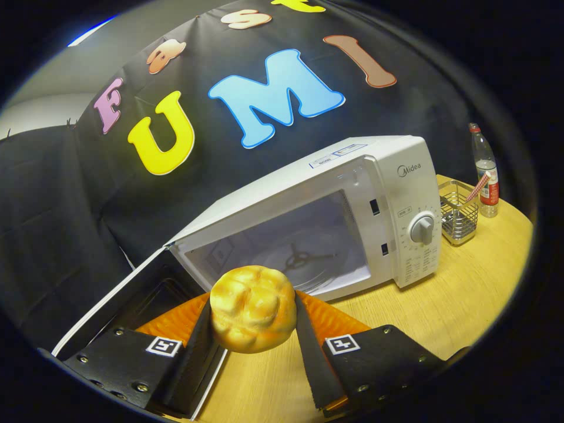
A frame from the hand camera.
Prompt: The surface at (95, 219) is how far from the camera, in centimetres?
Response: 60.4 cm

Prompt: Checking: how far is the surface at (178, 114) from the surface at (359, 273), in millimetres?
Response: 724 mm

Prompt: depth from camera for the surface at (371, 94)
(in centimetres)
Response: 42.1 cm

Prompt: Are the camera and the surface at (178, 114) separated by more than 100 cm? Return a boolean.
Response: false

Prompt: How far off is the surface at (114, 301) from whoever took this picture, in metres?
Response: 0.131 m

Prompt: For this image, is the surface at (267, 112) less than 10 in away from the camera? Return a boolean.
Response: false

